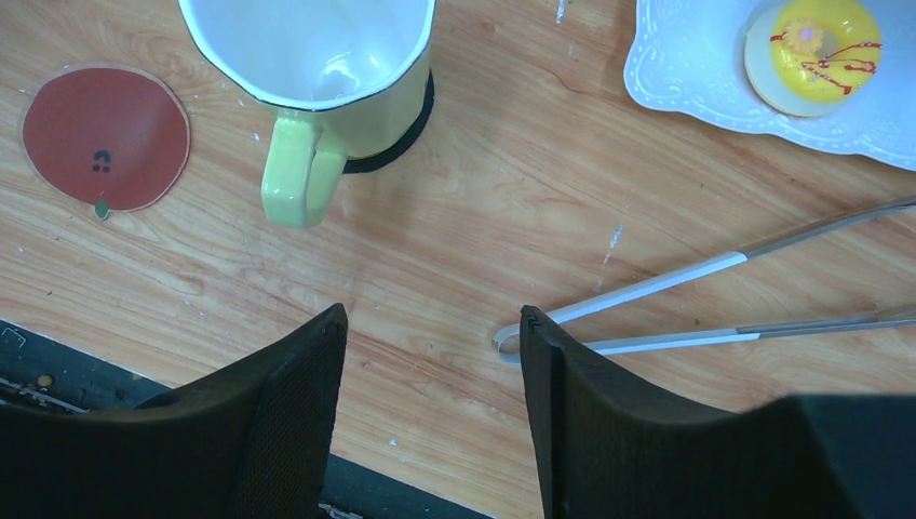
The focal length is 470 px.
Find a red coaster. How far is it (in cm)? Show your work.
Pixel: (106, 132)
Opposite edges: (30, 103), (184, 165)
Size in pixels = sqrt((184 - 30)^2 + (165 - 103)^2) = 166 px
Actual size: about 8.7 cm
Depth = focal length * actual size / size in pixels = 470 * 8.7 / 166 = 24.6 cm
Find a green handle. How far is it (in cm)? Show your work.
Pixel: (307, 156)
Opposite edges: (290, 227), (314, 126)
Size in pixels = sqrt((314 - 290)^2 + (227 - 126)^2) = 104 px
Actual size: about 3.7 cm
Depth = focal length * actual size / size in pixels = 470 * 3.7 / 104 = 16.7 cm
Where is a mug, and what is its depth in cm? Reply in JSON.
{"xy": [325, 58], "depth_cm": 24.4}
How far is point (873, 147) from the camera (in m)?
0.270
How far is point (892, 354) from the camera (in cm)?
28.5
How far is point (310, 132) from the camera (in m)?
0.162
